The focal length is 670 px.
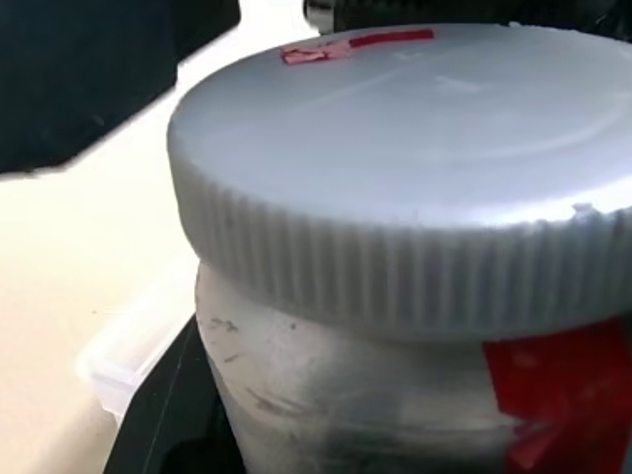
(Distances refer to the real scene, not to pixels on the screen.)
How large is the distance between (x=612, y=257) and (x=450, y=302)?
1.5 cm

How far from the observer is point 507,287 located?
56 mm

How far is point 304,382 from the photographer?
0.224 ft

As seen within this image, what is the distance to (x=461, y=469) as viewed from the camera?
6.5cm

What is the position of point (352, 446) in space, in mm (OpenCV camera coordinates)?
(4, 22, 68)

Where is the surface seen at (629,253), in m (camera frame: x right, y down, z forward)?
(0.028, 0.001, 0.057)

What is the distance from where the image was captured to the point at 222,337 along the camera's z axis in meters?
0.077

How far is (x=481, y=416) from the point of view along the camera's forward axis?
6.3cm

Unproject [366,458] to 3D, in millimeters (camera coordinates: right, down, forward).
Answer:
(5, 23, 68)

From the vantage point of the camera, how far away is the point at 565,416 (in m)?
0.063

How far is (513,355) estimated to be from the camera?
0.062 meters

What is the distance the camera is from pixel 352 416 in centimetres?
6.6

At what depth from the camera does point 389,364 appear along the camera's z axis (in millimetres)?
64
